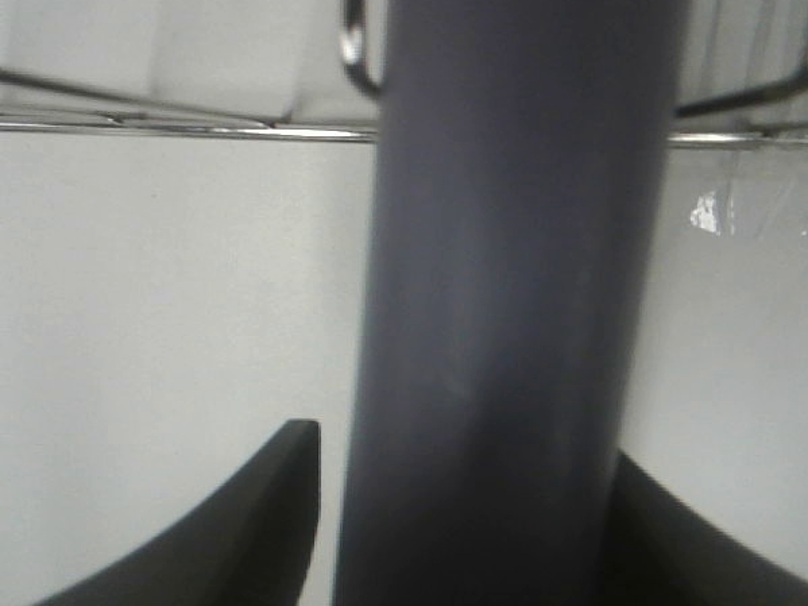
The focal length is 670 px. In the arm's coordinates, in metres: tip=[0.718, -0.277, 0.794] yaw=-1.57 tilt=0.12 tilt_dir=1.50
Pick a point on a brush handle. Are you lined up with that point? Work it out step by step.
Brush handle: pixel (513, 328)
Spot straight below the gripper: (433, 466)
Offset right in the image ≈ 0.012 m
Offset up in the image ≈ 0.035 m
Image right, in the arm's axes = (cos(yaw), sin(yaw)) = (cos(-1.57), sin(-1.57)) = (0.001, -1.000)
Image up, in the arm's axes = (-sin(yaw), cos(yaw)) = (1.000, 0.001)
Move = offset right · image right + offset up · image up = 0.012 · (0.001, -1.000) + 0.035 · (1.000, 0.001) = (0.035, -0.012) m
Goal = tip + move = (0.718, -0.277) + (0.035, -0.012) = (0.753, -0.289) m
Length of the move = √(0.035² + (-0.012)²) = 0.037 m
Lined up (within 0.02 m)? 0.037 ≥ 0.02, so no
